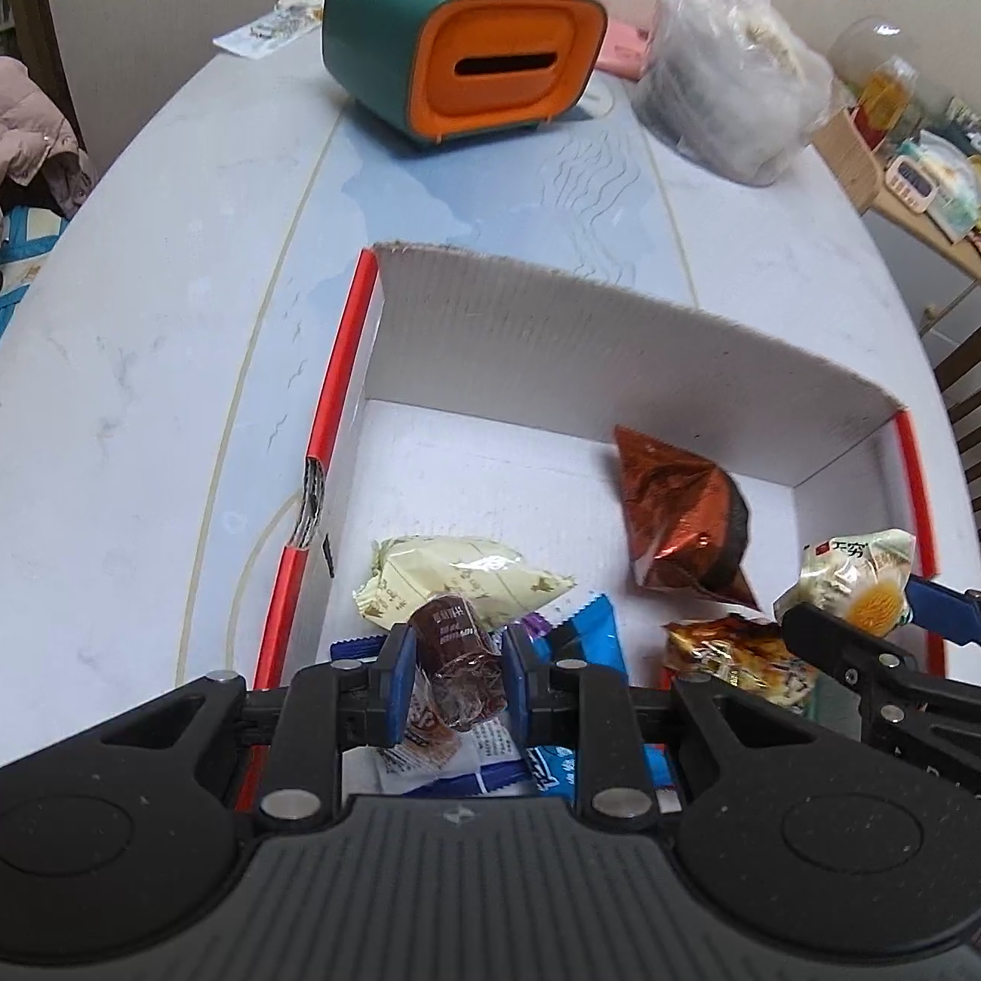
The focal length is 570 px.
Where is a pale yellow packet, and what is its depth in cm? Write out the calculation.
Position in the image: (415, 570)
Opposite edges: (367, 581), (574, 584)
Size in the image = √((574 − 367)² + (584 − 581)²) = 207 px
Real size ≈ 7.7 cm
Depth = focal length × real size / size in the image = 570 × 7.7 / 207 = 21.2 cm
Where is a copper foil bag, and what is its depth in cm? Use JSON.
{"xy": [683, 508], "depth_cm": 24.1}
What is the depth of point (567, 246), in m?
0.366
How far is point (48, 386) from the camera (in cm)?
26.5
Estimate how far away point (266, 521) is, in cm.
26.2
